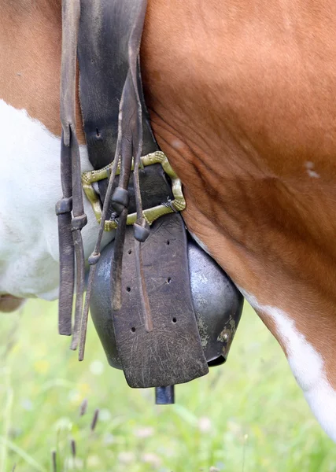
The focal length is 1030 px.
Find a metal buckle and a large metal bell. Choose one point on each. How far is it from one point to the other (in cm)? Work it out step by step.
Metal buckle: at (146, 212), depth ≈ 129.0 cm
Large metal bell: at (204, 296), depth ≈ 129.9 cm
Gap in the image plane ≈ 12.8 cm
Depth gap = 129.9 - 129.0 = 0.9 cm
Distance = √(gap in the image plane² + depth gap²) = √(12.8² + 0.9²) = 12.8 cm
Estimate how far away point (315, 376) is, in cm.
130.3
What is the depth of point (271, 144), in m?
1.18
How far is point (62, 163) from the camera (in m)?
1.25
